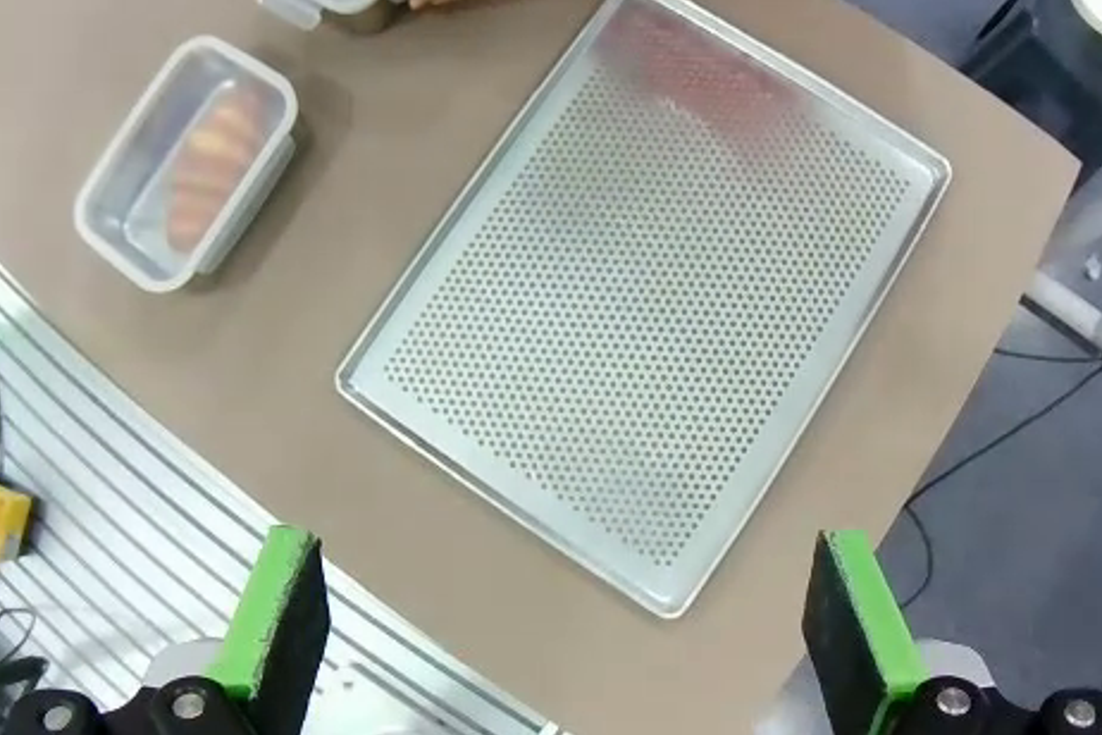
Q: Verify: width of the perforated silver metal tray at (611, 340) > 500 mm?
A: no
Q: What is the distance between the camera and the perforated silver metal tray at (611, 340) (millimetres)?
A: I'd estimate 627 mm.
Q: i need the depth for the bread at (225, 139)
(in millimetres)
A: The bread at (225, 139) sits about 634 mm away.
